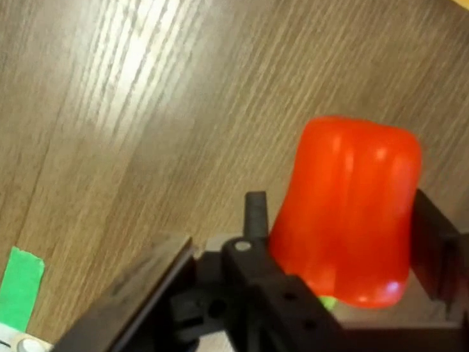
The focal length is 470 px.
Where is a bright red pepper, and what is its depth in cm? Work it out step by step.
Pixel: (341, 231)
Edges: (330, 295), (368, 121)
Size in the image = √((368 − 330)² + (295 − 121)²) = 178 px
Actual size ≈ 5.7 cm
Distance = focal length × actual size / size in the image = 470 × 5.7 / 178 = 15.1 cm
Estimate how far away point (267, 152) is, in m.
0.26
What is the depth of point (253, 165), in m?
0.26
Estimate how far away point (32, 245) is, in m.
0.29
